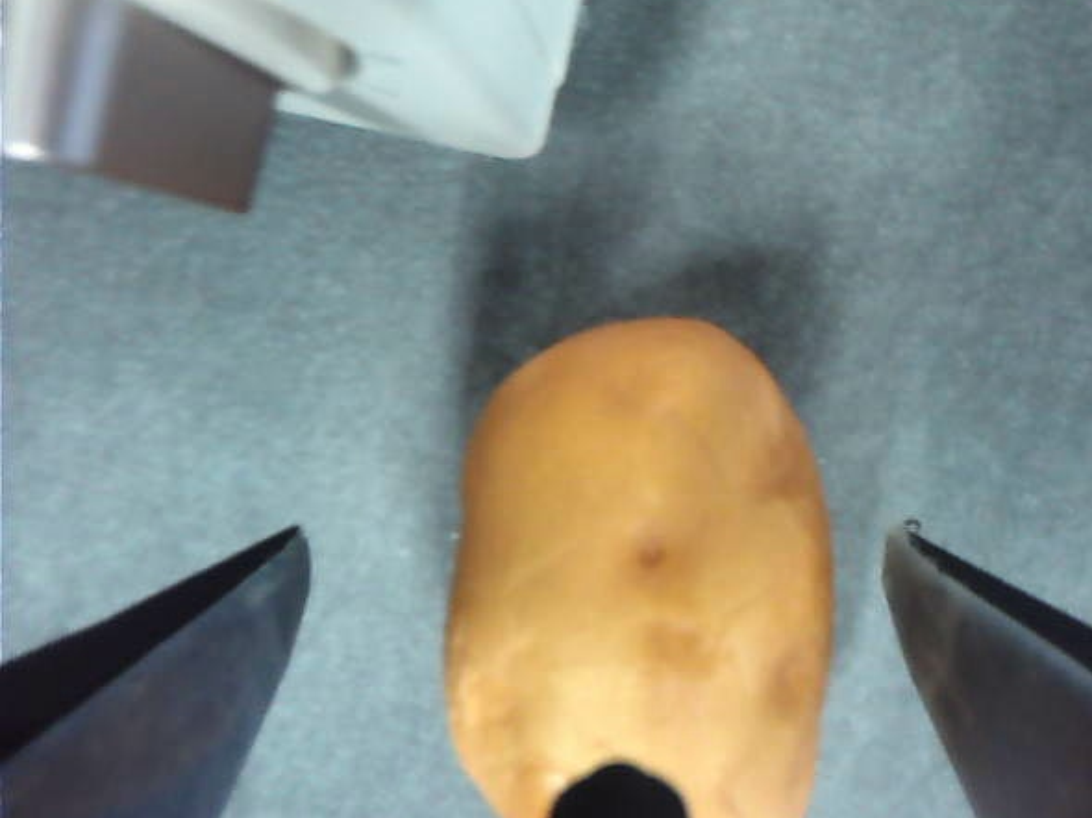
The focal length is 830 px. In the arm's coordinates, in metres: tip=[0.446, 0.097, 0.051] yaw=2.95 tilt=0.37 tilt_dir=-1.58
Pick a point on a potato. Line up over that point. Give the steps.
Potato: at (639, 578)
Spot straight below the gripper: (606, 548)
Error right in the image ≈ 0.007 m
Error up in the image ≈ 0.002 m
Image right, in the arm's axes = (cos(yaw), sin(yaw)) = (cos(2.95), sin(2.95)) = (-0.982, 0.190)
Image up, in the arm's axes = (-sin(yaw), cos(yaw)) = (-0.190, -0.982)
Move = error right × image right + error up × image up = 0.007 × (-0.982, 0.190) + 0.002 × (-0.190, -0.982) = (-0.007, -0.001) m
New position = tip + move = (0.446, 0.097) + (-0.007, -0.001) = (0.439, 0.096) m
Length of the move = √((-0.007)² + (-0.001)²) = 0.007 m
Lined up before moving (within 0.02 m)? 0.007 < 0.02, so yes
